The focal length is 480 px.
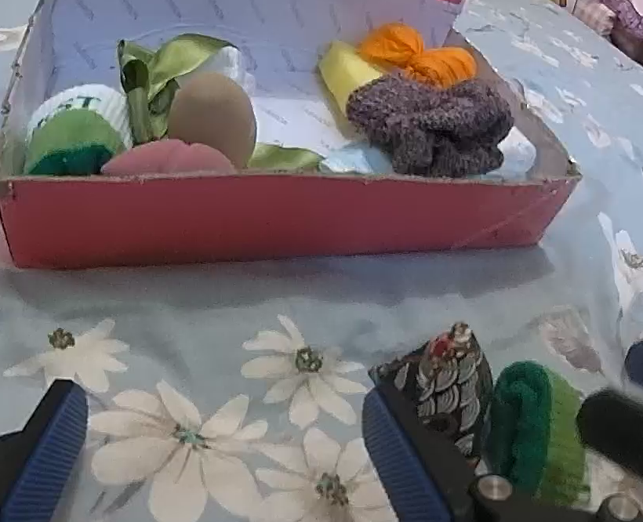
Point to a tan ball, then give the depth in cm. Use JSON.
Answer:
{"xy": [213, 107], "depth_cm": 18.7}

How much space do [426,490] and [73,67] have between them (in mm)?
295

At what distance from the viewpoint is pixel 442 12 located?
0.30m

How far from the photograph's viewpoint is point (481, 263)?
23.9cm

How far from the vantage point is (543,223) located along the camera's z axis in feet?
0.83

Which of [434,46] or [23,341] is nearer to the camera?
[23,341]

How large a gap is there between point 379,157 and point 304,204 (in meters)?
0.07

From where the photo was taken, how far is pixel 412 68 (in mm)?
276

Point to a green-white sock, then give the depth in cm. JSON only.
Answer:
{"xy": [539, 439], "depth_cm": 13.9}

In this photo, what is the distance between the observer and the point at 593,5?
1134 millimetres

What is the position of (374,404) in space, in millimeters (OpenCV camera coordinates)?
(13, 33, 107)

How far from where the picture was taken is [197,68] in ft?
0.76

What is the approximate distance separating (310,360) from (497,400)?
0.230 ft

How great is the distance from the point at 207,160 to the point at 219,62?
0.09 metres

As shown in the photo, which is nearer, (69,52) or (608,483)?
(608,483)

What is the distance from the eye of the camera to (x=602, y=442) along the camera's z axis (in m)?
0.12

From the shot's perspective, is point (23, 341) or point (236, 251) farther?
point (236, 251)

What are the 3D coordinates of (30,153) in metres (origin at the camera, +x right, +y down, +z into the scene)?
(-0.112, -0.044, 0.161)

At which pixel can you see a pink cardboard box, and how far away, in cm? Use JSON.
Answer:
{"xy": [281, 219], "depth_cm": 17.9}

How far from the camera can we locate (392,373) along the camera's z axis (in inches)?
6.79
